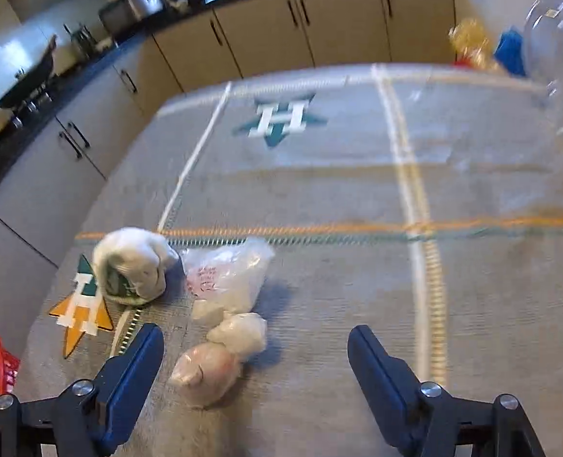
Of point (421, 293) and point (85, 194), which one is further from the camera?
point (85, 194)

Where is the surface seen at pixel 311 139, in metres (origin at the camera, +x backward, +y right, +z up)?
(-0.278, 0.029, 0.087)

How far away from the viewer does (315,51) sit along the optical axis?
3.910ft

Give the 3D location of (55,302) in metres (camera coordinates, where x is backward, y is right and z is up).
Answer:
(-0.225, -0.224, -0.072)

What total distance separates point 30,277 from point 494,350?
1015 mm

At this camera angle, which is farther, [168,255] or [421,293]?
[168,255]

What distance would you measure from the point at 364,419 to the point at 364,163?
19.3 centimetres

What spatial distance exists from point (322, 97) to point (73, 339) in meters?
0.36

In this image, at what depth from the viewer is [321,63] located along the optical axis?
123.7 centimetres

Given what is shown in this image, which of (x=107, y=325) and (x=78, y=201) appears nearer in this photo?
(x=107, y=325)

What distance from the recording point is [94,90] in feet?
2.90

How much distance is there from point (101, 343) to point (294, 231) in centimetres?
17.6

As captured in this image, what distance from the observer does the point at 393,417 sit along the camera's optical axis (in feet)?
0.22

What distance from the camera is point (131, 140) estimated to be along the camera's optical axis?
110.8 cm

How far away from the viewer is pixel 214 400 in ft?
0.47

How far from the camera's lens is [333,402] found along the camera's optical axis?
0.451 ft

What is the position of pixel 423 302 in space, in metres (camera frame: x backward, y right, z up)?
(-0.159, 0.086, -0.043)

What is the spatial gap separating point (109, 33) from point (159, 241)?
1643mm

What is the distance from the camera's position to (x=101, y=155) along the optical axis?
0.95m

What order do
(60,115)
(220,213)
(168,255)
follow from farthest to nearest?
(60,115), (220,213), (168,255)

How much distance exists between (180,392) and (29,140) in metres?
0.95

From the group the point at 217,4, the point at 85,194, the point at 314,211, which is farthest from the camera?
the point at 217,4

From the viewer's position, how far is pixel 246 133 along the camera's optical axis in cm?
31.0
